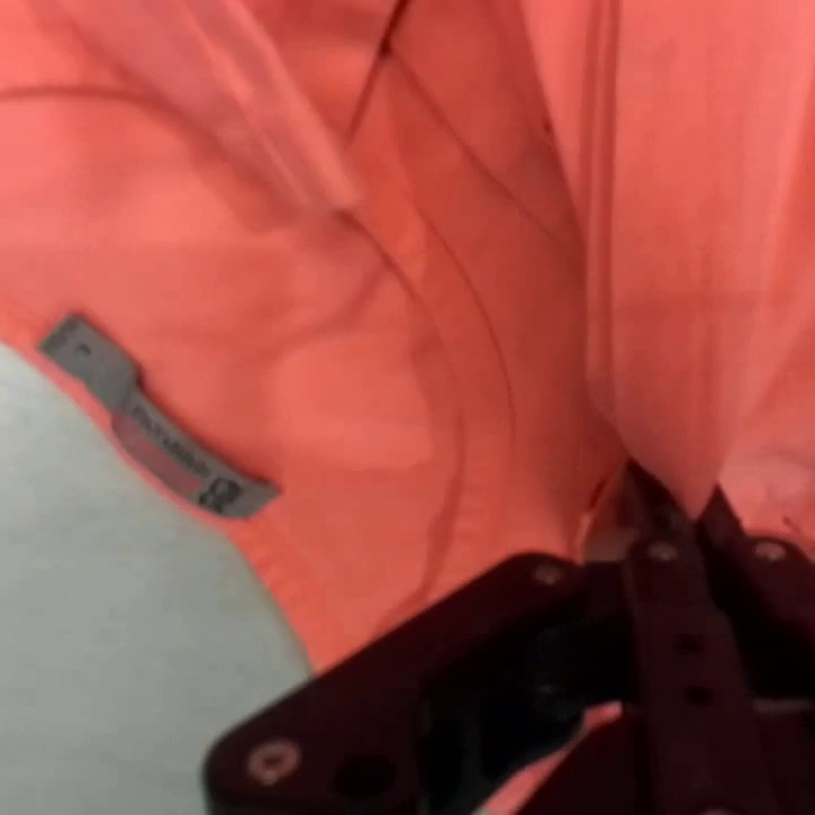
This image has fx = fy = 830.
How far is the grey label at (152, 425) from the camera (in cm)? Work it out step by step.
True size: about 6.4 cm
Opposite edges: (49, 332), (252, 515)
Size in pixels = sqrt((252 - 49)^2 + (515 - 332)^2) = 273 px
Distance = focal length * true size / size in pixels = 830 * 6.4 / 273 = 19.5 cm
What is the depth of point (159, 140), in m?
0.178
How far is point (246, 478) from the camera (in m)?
0.209
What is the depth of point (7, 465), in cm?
20.6
